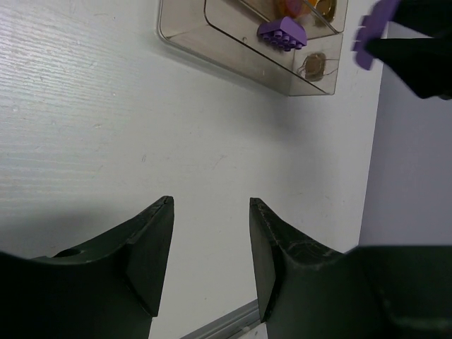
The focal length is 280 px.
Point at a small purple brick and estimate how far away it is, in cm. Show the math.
Location: (287, 34)
Edges: (277, 46), (291, 18)
Apparent span = √((291 - 277)² + (46 - 18)²) = 31 px
True span ≈ 3.7 cm
Distance = focal length · true span / apparent span = 280 · 3.7 / 31 = 33.4 cm
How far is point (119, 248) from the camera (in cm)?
7.9
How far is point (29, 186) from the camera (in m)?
0.190
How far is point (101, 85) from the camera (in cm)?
21.4
